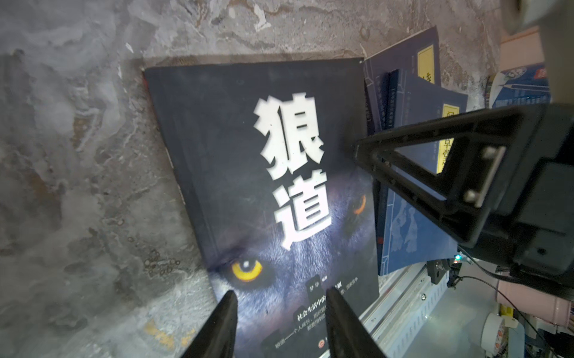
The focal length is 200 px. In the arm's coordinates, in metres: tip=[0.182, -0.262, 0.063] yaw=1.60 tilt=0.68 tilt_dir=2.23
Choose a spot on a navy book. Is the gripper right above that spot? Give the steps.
Navy book: at (411, 240)
Going straight down, the gripper lands at: (253, 267)
Error right in the picture ≈ 0.178 m
Error up in the picture ≈ -0.016 m (measured in the arm's xy plane; from this camera angle, the point appears above the landing spot)
Picture right, in the arm's axes = (cos(yaw), sin(yaw)) = (cos(1.60), sin(1.60)) = (-0.029, 1.000)
Picture up, in the arm's axes = (-sin(yaw), cos(yaw)) = (-1.000, -0.029)
Move = error right × picture right + error up × picture up = 0.178 × (-0.029, 1.000) + (-0.016) × (-1.000, -0.029) = (0.011, 0.178) m
Target = tip + move = (0.182, -0.262) + (0.011, 0.178) = (0.193, -0.084) m
Distance to move = √(0.011² + 0.178²) = 0.178 m
Lined up (within 0.02 m)? 0.178 ≥ 0.02, so no
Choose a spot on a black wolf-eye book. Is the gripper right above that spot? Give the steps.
Black wolf-eye book: at (262, 127)
Going straight down, the gripper lands at: (253, 267)
Error right in the picture ≈ 0.006 m
Error up in the picture ≈ 0.079 m
Picture right, in the arm's axes = (cos(yaw), sin(yaw)) = (cos(1.60), sin(1.60)) = (-0.029, 1.000)
Picture up, in the arm's axes = (-sin(yaw), cos(yaw)) = (-1.000, -0.029)
Move = error right × picture right + error up × picture up = 0.006 × (-0.029, 1.000) + 0.079 × (-1.000, -0.029) = (-0.079, 0.004) m
Target = tip + move = (0.182, -0.262) + (-0.079, 0.004) = (0.103, -0.258) m
Distance to move = √((-0.079)² + 0.004²) = 0.079 m
Lined up (within 0.02 m)? 0.079 ≥ 0.02, so no
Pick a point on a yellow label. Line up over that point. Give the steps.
Yellow label: at (425, 54)
Going straight down, the gripper lands at: (253, 267)
Error right in the picture ≈ 0.189 m
Error up in the picture ≈ 0.163 m
Picture right, in the arm's axes = (cos(yaw), sin(yaw)) = (cos(1.60), sin(1.60)) = (-0.029, 1.000)
Picture up, in the arm's axes = (-sin(yaw), cos(yaw)) = (-1.000, -0.029)
Move = error right × picture right + error up × picture up = 0.189 × (-0.029, 1.000) + 0.163 × (-1.000, -0.029) = (-0.168, 0.184) m
Target = tip + move = (0.182, -0.262) + (-0.168, 0.184) = (0.014, -0.078) m
Distance to move = √((-0.168)² + 0.184²) = 0.249 m
Lined up before the move (within 0.02 m)? 0.249 ≥ 0.02, so no
